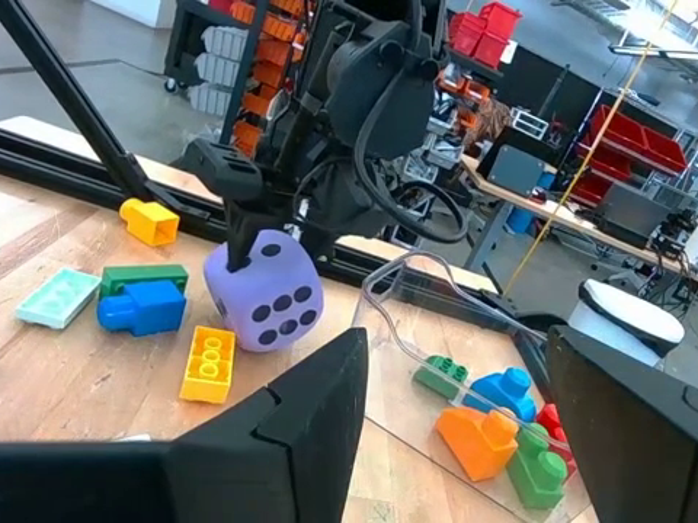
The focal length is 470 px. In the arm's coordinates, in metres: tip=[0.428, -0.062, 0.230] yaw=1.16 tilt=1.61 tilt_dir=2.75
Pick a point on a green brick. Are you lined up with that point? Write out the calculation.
Green brick: pixel (122, 275)
Going straight down, the gripper lands: below the image
Error right in the image ≈ -0.199 m
Error up in the image ≈ 0.266 m
Image right, in the arm's axes = (cos(yaw), sin(yaw)) = (cos(1.16), sin(1.16)) = (0.399, 0.917)
Image up, in the arm's axes = (-sin(yaw), cos(yaw)) = (-0.917, 0.399)
Move = error right × image right + error up × image up = -0.199 × (0.399, 0.917) + 0.266 × (-0.917, 0.399) = (-0.323, -0.076) m
Target = tip + move = (0.428, -0.062) + (-0.323, -0.076) = (0.105, -0.138) m
Length of the move = √((-0.323)² + (-0.076)²) = 0.332 m
Lined up (within 0.02 m)? 0.332 ≥ 0.02, so no
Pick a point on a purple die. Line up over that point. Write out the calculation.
Purple die: pixel (268, 297)
Going straight down, the gripper lands: below the image
Error right in the image ≈ -0.080 m
Error up in the image ≈ 0.261 m
Image right, in the arm's axes = (cos(yaw), sin(yaw)) = (cos(1.16), sin(1.16)) = (0.399, 0.917)
Image up, in the arm's axes = (-sin(yaw), cos(yaw)) = (-0.917, 0.399)
Move = error right × image right + error up × image up = -0.080 × (0.399, 0.917) + 0.261 × (-0.917, 0.399) = (-0.271, 0.031) m
Target = tip + move = (0.428, -0.062) + (-0.271, 0.031) = (0.157, -0.031) m
Length of the move = √((-0.271)² + 0.031²) = 0.273 m
Lined up before moving (within 0.02 m)? 0.273 ≥ 0.02, so no
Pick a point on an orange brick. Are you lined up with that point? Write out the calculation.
Orange brick: pixel (477, 433)
Going straight down, the gripper lands: below the image
Error right in the image ≈ 0.122 m
Error up in the image ≈ 0.226 m
Image right, in the arm's axes = (cos(yaw), sin(yaw)) = (cos(1.16), sin(1.16)) = (0.399, 0.917)
Image up, in the arm's axes = (-sin(yaw), cos(yaw)) = (-0.917, 0.399)
Move = error right × image right + error up × image up = 0.122 × (0.399, 0.917) + 0.226 × (-0.917, 0.399) = (-0.159, 0.202) m
Target = tip + move = (0.428, -0.062) + (-0.159, 0.202) = (0.269, 0.140) m
Length of the move = √((-0.159)² + 0.202²) = 0.257 m
Lined up (within 0.02 m)? 0.257 ≥ 0.02, so no
